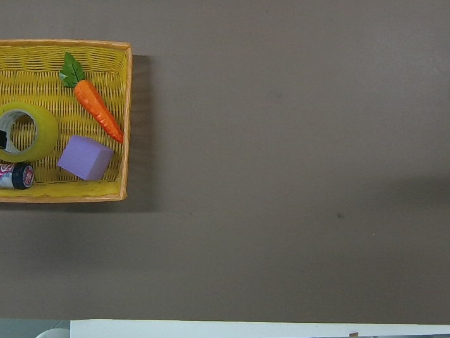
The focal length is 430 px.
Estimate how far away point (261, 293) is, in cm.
82.0
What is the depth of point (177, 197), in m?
0.84
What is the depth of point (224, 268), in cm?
82.9
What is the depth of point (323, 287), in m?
0.82
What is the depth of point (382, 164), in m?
0.84
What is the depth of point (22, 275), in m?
0.81
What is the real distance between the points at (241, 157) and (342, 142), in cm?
20.0
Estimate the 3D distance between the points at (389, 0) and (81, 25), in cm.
62.3
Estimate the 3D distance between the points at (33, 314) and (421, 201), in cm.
76.7
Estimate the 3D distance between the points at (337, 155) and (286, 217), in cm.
15.5
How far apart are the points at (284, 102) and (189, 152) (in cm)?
20.9
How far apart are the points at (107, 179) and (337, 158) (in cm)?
44.1
